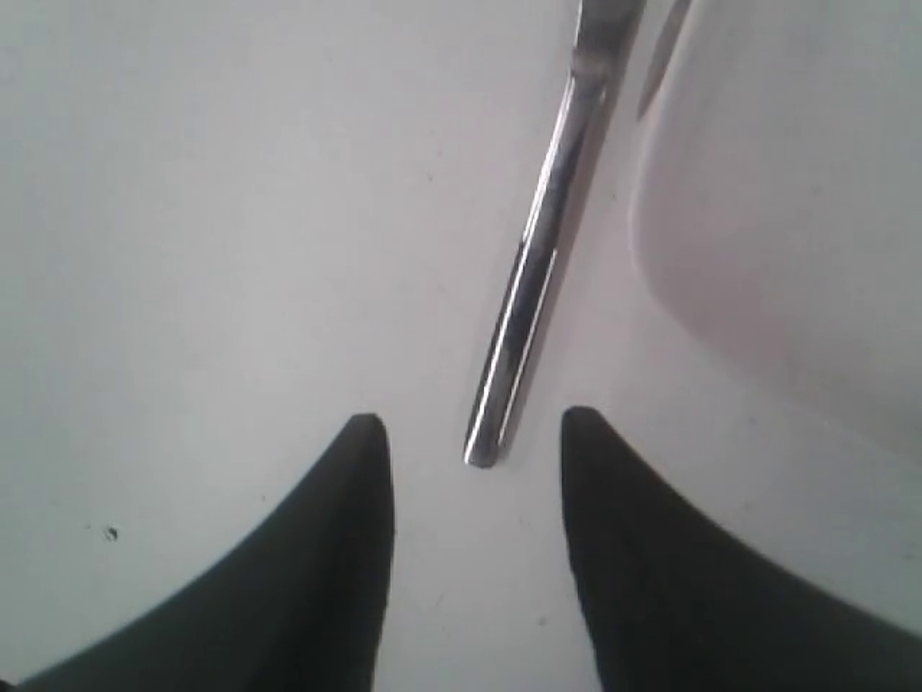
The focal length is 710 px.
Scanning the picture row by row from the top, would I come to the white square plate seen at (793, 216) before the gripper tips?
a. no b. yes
b
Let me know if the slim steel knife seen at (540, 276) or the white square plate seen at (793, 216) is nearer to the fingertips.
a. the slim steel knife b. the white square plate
a
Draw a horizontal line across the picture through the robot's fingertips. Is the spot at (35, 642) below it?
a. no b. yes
b
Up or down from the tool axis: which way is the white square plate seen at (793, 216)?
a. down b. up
b
